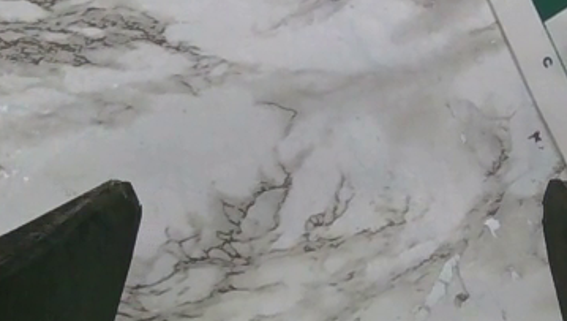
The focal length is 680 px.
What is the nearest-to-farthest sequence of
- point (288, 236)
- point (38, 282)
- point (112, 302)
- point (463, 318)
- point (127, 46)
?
point (38, 282) < point (112, 302) < point (127, 46) < point (288, 236) < point (463, 318)

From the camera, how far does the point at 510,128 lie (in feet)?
1.02

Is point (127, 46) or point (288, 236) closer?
point (127, 46)

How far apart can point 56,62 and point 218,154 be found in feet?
0.23

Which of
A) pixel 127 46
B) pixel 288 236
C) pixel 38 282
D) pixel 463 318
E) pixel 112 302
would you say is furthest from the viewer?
pixel 463 318

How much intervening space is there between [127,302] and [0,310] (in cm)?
19.1

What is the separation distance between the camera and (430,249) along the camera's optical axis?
310 mm

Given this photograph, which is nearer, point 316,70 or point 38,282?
point 38,282

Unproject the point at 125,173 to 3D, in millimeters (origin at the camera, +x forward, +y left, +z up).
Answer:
(282, 61, -4)

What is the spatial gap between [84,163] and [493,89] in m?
0.18

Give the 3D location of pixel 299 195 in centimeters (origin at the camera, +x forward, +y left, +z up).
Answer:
(29.6, -0.8, -1.4)

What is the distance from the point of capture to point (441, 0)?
0.981ft

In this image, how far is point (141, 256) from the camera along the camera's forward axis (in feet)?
0.94

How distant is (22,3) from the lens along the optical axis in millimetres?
268

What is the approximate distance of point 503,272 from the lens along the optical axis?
1.045 feet

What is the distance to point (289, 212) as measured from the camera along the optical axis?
296 mm

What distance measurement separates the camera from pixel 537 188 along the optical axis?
1.043 feet

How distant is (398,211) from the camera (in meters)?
0.30

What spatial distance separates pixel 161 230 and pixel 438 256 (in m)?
0.12

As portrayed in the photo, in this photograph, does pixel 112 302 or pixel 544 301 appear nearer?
pixel 112 302

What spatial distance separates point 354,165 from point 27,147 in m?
0.13

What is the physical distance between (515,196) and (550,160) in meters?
0.03

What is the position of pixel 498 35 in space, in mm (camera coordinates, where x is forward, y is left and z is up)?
(306, -100, 58)
